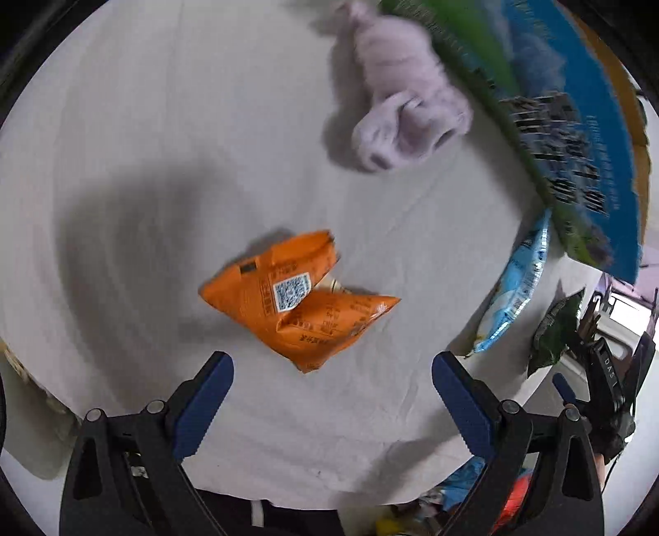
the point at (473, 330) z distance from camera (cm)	24.3
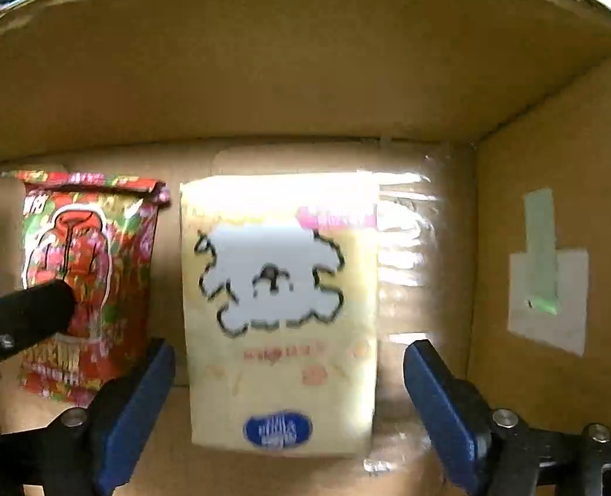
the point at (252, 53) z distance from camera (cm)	8.5
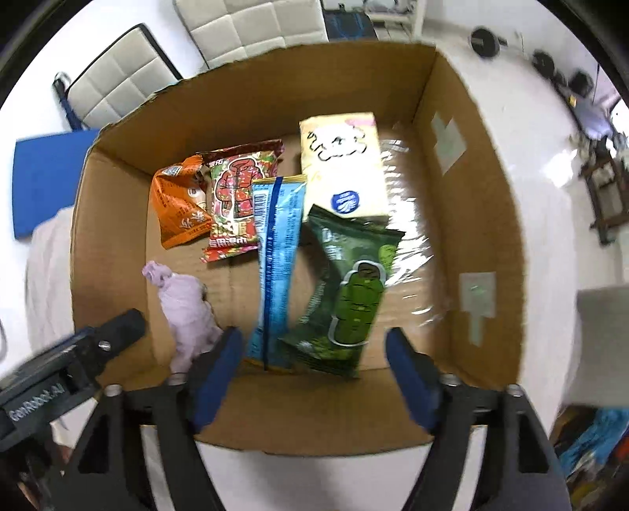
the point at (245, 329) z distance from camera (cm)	20.6
